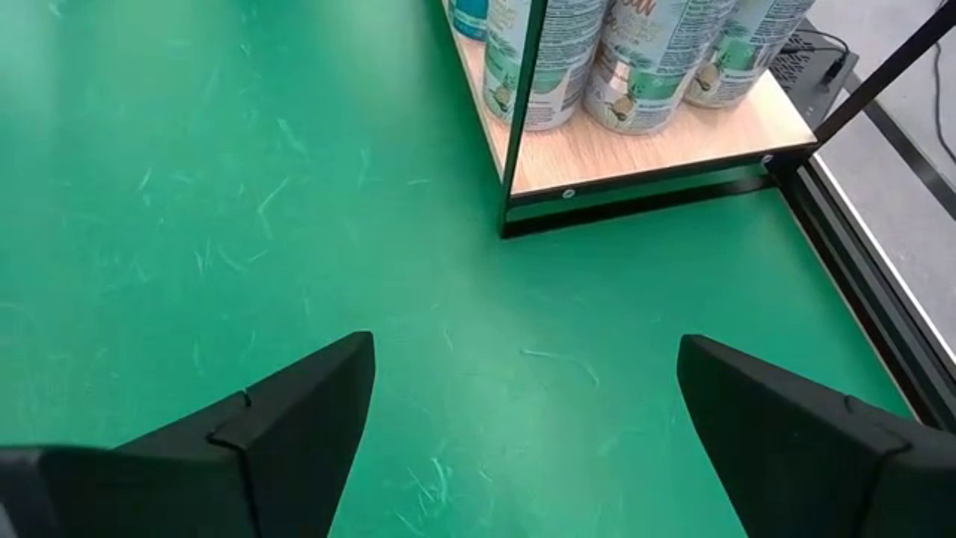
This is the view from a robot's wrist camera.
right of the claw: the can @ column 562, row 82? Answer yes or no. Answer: Yes.
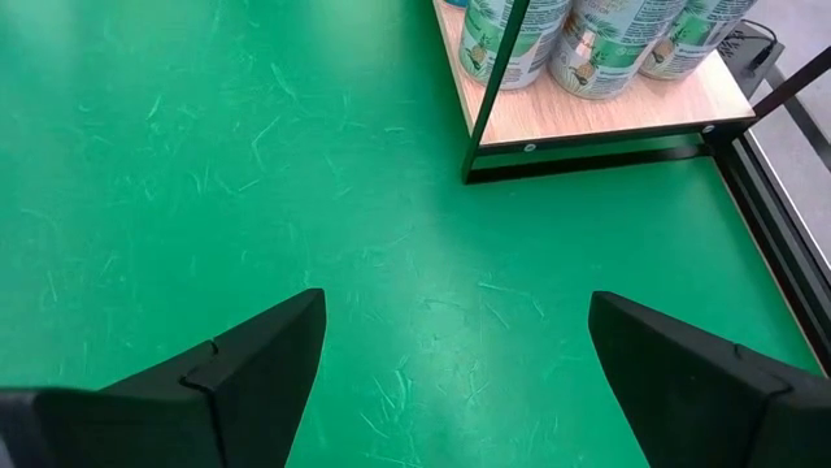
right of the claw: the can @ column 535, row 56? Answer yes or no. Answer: Yes.
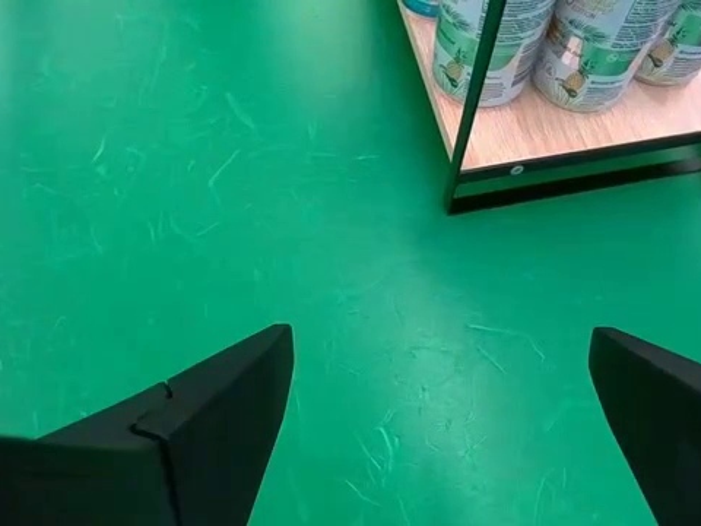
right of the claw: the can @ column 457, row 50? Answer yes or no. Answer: Yes.
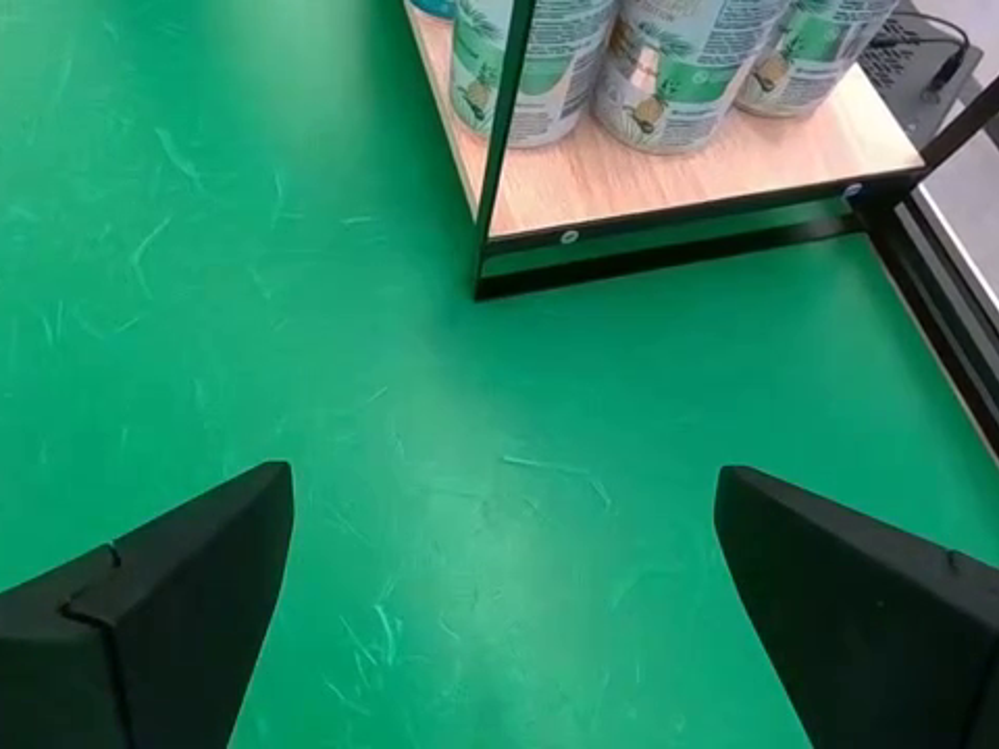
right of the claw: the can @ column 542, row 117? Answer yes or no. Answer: Yes.
